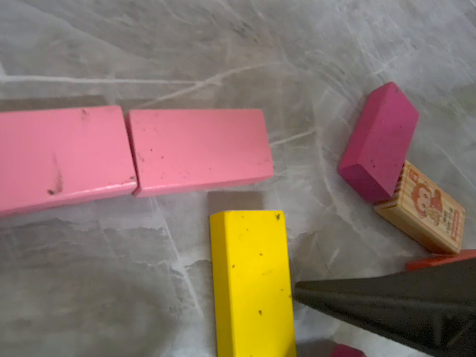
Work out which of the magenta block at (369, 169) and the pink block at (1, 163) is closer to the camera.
pink block
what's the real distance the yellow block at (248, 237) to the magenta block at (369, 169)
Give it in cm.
8.3
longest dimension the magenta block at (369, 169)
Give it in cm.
6.3
